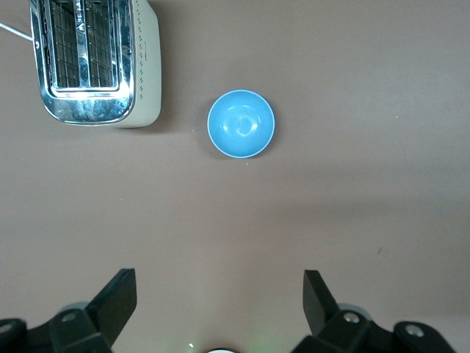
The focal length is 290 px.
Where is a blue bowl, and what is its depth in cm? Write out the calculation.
Position in the image: (240, 120)
Edge pixels: (241, 90), (241, 157)
Apparent size = 157 − 90 = 67 px
Actual size ≈ 13.8 cm
Depth = focal length × actual size ÷ apparent size = 290 × 13.8 ÷ 67 = 59.7 cm
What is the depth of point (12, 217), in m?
0.657
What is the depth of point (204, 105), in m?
0.620
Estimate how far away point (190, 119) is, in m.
0.624
